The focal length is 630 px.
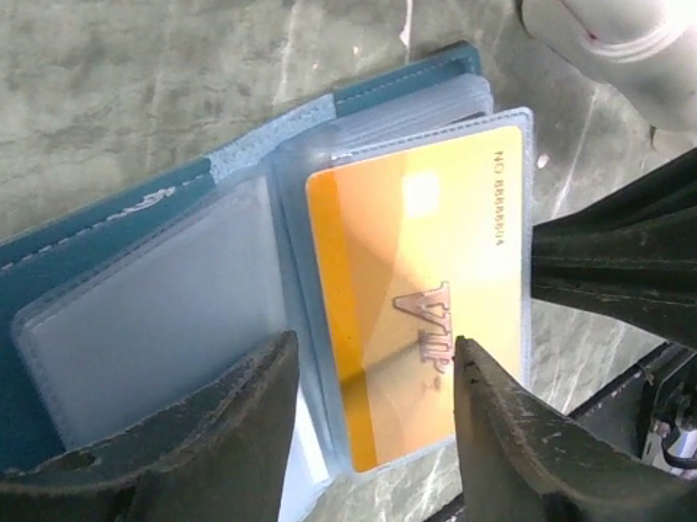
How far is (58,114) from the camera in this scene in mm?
111

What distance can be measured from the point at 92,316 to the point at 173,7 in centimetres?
5.9

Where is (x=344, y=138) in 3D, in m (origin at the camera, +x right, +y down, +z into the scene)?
(-0.001, -0.027, 0.142)

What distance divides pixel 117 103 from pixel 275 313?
0.054 meters

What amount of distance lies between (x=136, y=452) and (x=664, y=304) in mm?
124

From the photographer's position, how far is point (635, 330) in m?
0.364

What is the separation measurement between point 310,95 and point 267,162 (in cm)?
2.2

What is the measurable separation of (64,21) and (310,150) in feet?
0.167

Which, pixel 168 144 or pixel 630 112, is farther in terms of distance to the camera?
pixel 630 112

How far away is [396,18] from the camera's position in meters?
0.162

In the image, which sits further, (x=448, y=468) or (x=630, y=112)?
(x=630, y=112)

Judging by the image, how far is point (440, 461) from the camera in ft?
0.766

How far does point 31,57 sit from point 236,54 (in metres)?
0.040

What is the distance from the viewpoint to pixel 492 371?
0.372 ft

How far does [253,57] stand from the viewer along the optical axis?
0.444ft

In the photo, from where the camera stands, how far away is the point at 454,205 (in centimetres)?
14.2

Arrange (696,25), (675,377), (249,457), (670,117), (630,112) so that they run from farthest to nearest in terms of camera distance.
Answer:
(675,377) → (630,112) → (670,117) → (696,25) → (249,457)

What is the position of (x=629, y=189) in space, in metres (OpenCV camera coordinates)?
(0.083, -0.021, 0.179)

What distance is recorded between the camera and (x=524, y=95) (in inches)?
8.41

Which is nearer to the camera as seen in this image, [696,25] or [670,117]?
[696,25]

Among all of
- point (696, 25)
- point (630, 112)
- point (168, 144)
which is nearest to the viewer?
point (168, 144)

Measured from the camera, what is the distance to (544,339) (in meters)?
0.274

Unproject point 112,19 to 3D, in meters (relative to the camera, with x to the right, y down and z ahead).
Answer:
(-0.041, -0.042, 0.114)
